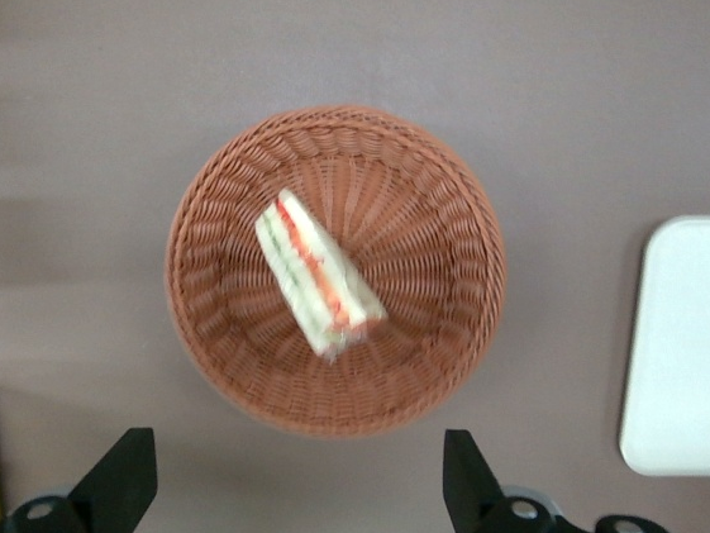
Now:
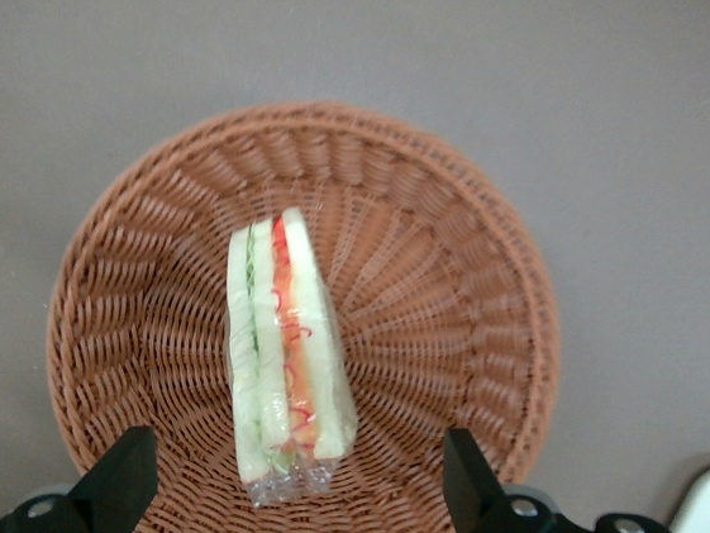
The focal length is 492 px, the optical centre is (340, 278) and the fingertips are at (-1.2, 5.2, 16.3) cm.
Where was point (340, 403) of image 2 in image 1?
[358, 293]
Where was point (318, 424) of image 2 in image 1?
[346, 308]
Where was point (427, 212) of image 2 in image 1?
[370, 150]
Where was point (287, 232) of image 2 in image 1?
[286, 206]
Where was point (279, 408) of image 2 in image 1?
[321, 308]
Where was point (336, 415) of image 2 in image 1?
[355, 300]
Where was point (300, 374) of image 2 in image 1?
[325, 285]
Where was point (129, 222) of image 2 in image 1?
[191, 244]
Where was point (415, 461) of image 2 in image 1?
[438, 317]
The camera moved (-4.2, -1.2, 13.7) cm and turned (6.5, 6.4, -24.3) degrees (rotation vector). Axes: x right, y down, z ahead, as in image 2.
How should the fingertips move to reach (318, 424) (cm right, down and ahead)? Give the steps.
In image 1: (346, 308)
Lens distortion: small
Without the rotation = (346, 308) rotated by (-6.5, -6.4, 24.3) degrees = (267, 352)
Shift in y = 352 - 424 = -72 px
Pixels from centre = 352 - 278 = 74 px
Depth = (focal length * move down - pixels from centre * move ahead) / shift = (492 * (-1.2) - 74 * 13.7) / (-72) = (-590.4 - 1013.8) / (-72) = -1604.2 / (-72) = 22.3 cm
Right of the camera = (x - centre x) * depth / focal length = (318 - 340) * 22.3 / 492 = -1.0 cm
Down from the camera = (y - centre y) * depth / focal length = (424 - 278) * 22.3 / 492 = 6.6 cm
Offset = (right, down, depth) - fingertips = (-1.0, 6.6, 22.3) - (-1.2, 5.2, 16.3) = (0.2, 1.4, 6.0) cm
Between the fingers? no
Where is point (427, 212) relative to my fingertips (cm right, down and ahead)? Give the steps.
In image 1: (370, 150)
Lens distortion: small
Without the rotation = (370, 150) rotated by (-6.5, -6.4, 24.3) degrees = (354, 219)
Shift in x = 354 - 427 = -73 px
Pixels from centre = 354 - 340 = 14 px
Depth = (focal length * move right - pixels from centre * move ahead) / shift = (492 * (-4.2) - 14 * 13.7) / (-73) = (-2066.4 - 191.8) / (-73) = -2258.2 / (-73) = 30.9 cm
Right of the camera = (x - centre x) * depth / focal length = (427 - 340) * 30.9 / 492 = 5.5 cm
Down from the camera = (y - centre y) * depth / focal length = (212 - 278) * 30.9 / 492 = -4.1 cm
Offset = (right, down, depth) - fingertips = (5.5, -4.1, 30.9) - (-1.2, 5.2, 16.3) = (6.7, -9.3, 14.6) cm
Between the fingers? no
